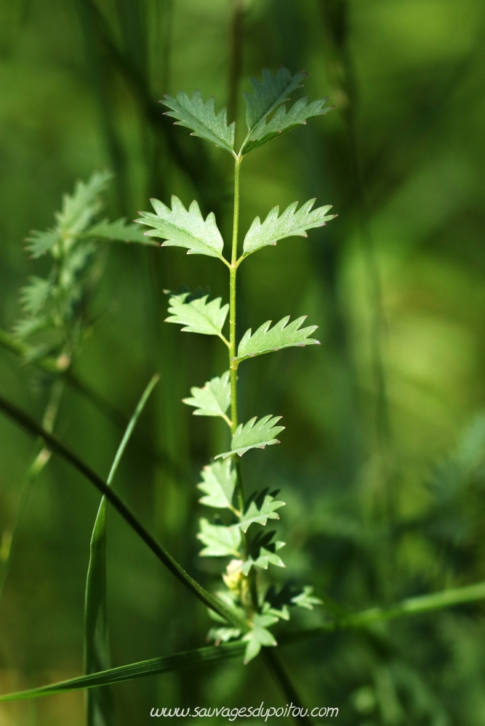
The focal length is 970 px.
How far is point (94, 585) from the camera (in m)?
0.192
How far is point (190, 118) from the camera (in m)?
0.188
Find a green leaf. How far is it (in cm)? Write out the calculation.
Position in the image: (285, 225)
Edge pixels: (243, 242), (331, 207)
Size in pixels = sqrt((331 - 243)**2 + (242 - 207)**2) = 95 px
True size ~ 1.8 cm
Depth = focal length * true size / size in pixels = 970 * 1.8 / 95 = 18.4 cm
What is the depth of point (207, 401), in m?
0.199
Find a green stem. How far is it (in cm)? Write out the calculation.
Position in the image: (232, 324)
Edge pixels: (238, 156), (241, 510)
Size in pixels = sqrt((241 - 238)**2 + (510 - 156)**2) = 354 px
True size ~ 6.7 cm
Depth = focal length * true size / size in pixels = 970 * 6.7 / 354 = 18.4 cm
